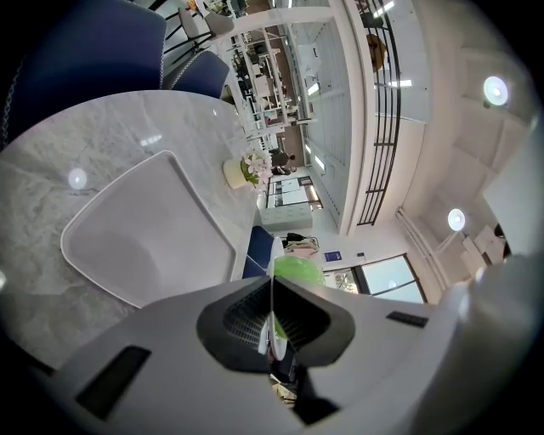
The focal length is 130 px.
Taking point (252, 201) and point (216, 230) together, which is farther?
point (252, 201)

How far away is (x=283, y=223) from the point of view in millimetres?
4272

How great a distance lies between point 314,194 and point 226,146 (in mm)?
5336

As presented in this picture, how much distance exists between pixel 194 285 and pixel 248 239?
432 millimetres

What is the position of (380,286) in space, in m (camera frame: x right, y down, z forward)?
(3.002, 1.961, 2.623)

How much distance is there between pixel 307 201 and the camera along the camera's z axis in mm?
4885

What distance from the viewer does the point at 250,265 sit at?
614 mm

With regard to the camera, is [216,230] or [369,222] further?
[369,222]

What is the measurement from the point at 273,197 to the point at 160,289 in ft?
18.227

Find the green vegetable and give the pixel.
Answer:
[297, 269]

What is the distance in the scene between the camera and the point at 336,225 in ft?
13.539

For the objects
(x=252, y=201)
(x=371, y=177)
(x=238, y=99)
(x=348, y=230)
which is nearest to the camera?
(x=252, y=201)

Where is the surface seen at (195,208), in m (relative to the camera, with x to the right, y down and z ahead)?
(-0.193, -0.017, 0.302)

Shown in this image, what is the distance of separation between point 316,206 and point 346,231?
160.7 centimetres

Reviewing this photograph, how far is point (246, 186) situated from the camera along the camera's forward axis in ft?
2.531

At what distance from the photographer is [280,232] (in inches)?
177.27

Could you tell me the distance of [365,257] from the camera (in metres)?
3.135

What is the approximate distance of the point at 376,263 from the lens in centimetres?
308.3
